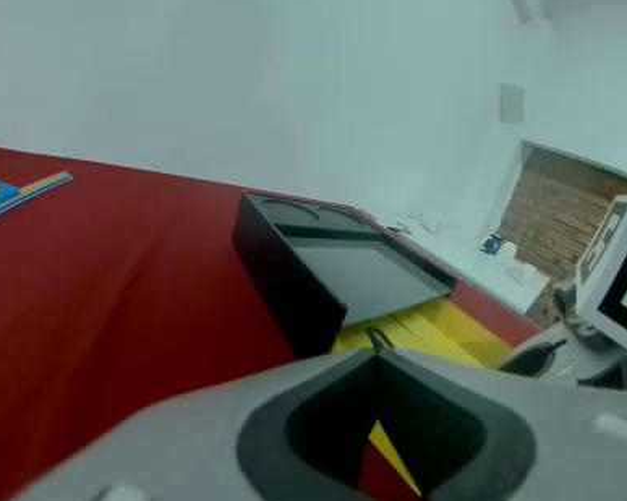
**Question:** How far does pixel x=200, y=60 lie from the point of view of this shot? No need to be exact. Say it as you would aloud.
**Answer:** thirty-five centimetres

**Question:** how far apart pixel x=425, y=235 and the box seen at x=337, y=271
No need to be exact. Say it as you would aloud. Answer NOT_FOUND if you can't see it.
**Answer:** forty-nine centimetres

